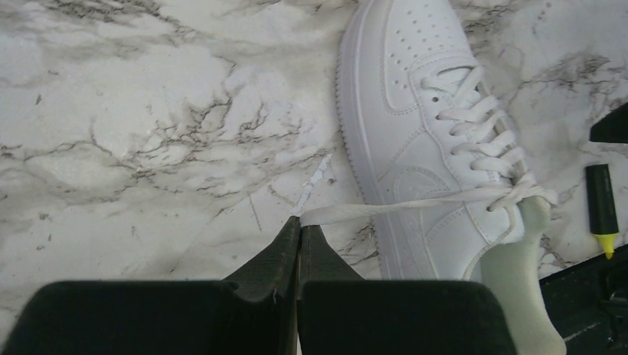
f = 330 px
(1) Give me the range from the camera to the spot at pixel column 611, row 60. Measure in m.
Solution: 0.363m or so.
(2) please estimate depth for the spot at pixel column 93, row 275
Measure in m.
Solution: Depth: 0.222m.
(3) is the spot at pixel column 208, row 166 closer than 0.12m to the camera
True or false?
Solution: False.
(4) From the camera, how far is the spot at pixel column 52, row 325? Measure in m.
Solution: It's roughly 0.031m from the lens.
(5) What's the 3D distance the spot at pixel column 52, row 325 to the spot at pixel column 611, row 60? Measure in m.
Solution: That's roughly 0.508m.
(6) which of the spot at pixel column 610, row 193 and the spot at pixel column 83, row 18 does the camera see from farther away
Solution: The spot at pixel column 610, row 193 is farther.
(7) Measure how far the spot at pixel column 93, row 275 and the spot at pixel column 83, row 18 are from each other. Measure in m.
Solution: They're about 0.172m apart.
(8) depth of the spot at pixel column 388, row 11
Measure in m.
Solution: About 0.234m.
